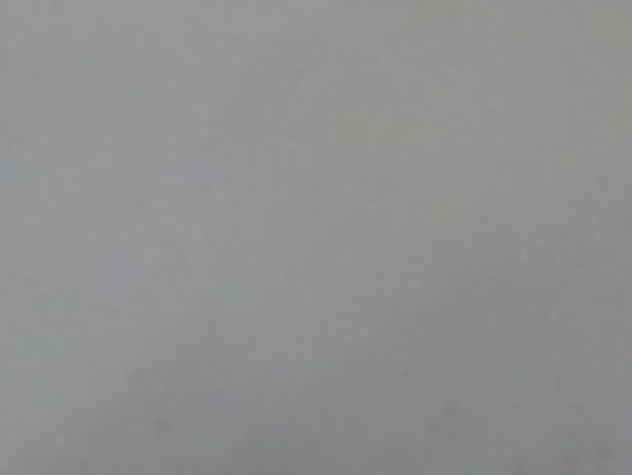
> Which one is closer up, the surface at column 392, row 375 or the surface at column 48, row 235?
the surface at column 392, row 375
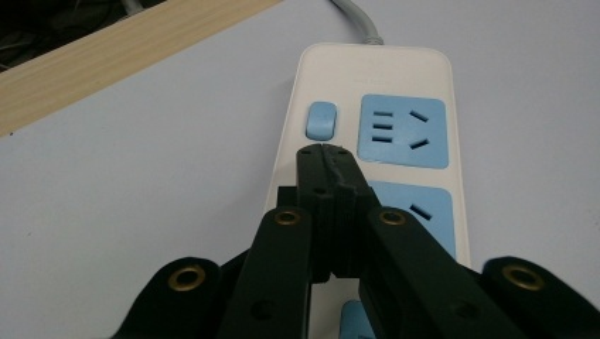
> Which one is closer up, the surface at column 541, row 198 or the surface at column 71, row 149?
the surface at column 541, row 198
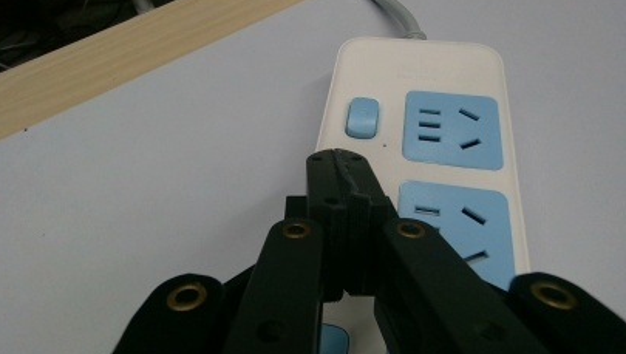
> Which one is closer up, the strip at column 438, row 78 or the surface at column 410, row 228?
the surface at column 410, row 228
